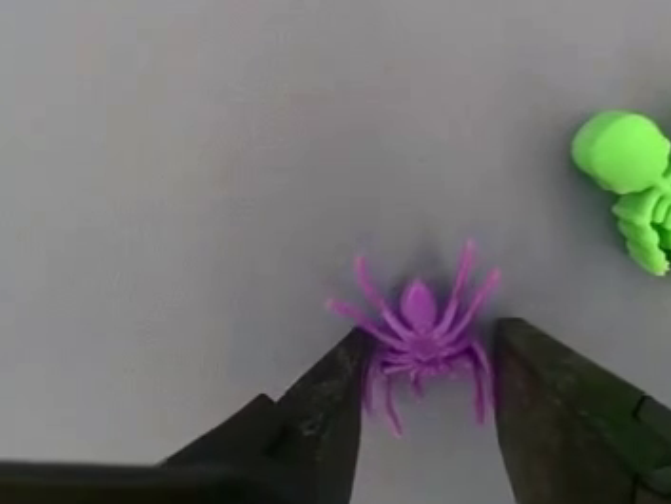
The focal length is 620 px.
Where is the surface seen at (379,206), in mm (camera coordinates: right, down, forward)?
(7, -8, 104)

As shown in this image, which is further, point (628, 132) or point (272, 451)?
point (628, 132)

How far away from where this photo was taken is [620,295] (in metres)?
0.11

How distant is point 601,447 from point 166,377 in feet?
0.24

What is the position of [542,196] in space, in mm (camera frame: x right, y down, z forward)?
(35, -9, 103)

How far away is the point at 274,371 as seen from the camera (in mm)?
110

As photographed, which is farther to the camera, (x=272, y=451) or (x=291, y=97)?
(x=291, y=97)

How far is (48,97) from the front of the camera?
0.10 metres

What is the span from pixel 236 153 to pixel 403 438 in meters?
0.06

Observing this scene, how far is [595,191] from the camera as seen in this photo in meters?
0.10

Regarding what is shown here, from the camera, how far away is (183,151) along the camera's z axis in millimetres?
102

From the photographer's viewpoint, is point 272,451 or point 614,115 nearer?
point 272,451

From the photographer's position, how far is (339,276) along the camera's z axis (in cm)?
10.6

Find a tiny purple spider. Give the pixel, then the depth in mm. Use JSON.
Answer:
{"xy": [422, 331], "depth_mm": 104}

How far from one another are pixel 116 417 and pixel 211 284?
0.101 ft

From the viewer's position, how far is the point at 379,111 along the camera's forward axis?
100 mm

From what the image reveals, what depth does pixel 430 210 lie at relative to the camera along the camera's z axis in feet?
0.34
